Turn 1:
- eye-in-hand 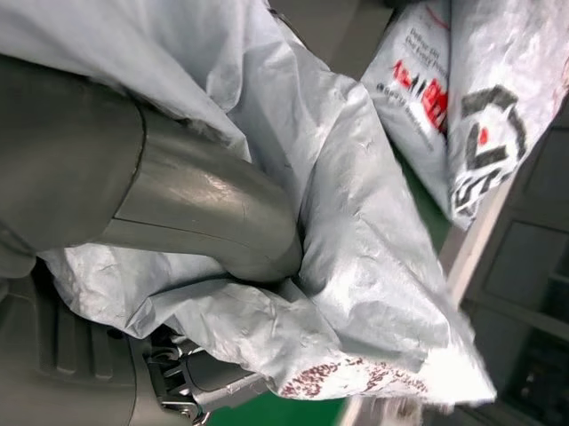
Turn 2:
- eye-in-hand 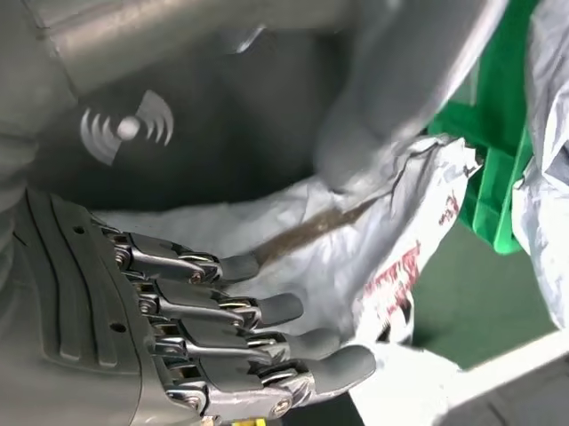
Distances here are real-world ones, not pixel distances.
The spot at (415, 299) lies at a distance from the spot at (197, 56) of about 40.5 centimeters.
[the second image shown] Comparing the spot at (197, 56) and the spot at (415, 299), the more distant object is the spot at (415, 299).
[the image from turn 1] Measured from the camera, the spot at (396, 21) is 39.9 centimeters away.
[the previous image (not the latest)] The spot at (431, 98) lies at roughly 42.5 centimeters from the camera.
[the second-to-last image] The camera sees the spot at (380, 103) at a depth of 41.0 centimeters.
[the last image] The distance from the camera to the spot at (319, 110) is 31.9 centimeters.
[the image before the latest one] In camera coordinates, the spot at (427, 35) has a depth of 40.7 centimeters.
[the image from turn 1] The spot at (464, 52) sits 40.8 centimeters from the camera.
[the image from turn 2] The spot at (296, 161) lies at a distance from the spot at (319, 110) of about 4.7 centimeters.
